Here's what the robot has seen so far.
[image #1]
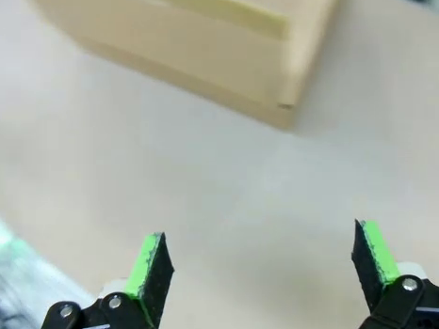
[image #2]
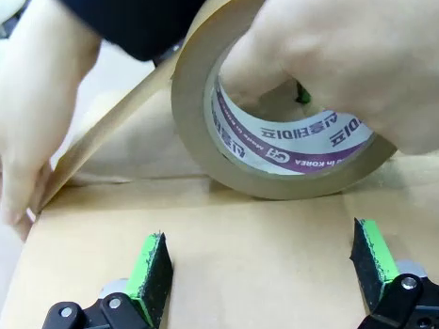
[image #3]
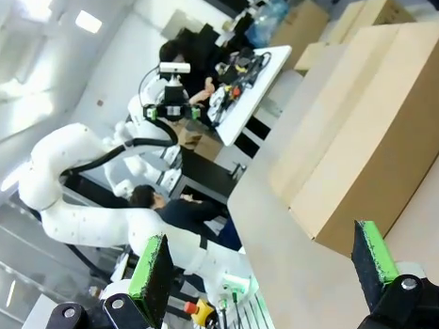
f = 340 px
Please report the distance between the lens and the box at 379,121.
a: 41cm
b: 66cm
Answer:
a: 41cm
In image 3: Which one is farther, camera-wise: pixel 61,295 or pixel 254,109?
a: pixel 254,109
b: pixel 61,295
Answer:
b: pixel 61,295
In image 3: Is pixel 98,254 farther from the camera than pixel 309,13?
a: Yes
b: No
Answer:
a: Yes
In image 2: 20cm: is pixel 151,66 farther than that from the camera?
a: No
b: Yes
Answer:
b: Yes
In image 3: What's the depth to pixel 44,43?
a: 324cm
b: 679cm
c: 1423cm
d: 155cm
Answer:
a: 324cm
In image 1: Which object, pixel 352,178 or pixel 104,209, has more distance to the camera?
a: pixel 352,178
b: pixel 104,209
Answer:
b: pixel 104,209
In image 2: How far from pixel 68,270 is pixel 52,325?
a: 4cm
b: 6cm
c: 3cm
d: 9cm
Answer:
b: 6cm
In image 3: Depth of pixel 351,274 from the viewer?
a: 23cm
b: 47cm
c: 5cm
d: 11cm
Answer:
b: 47cm
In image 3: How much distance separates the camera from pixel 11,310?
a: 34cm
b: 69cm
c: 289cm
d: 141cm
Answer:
c: 289cm
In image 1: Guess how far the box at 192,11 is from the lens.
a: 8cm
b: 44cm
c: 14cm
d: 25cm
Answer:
d: 25cm
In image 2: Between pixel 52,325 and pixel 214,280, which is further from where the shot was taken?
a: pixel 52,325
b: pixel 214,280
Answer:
b: pixel 214,280
